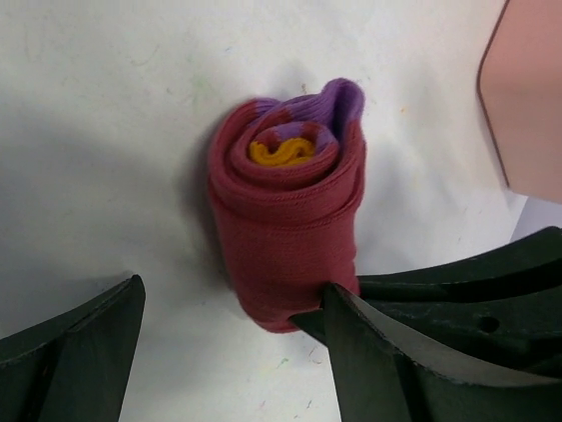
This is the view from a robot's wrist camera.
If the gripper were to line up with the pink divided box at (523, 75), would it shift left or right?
Right.

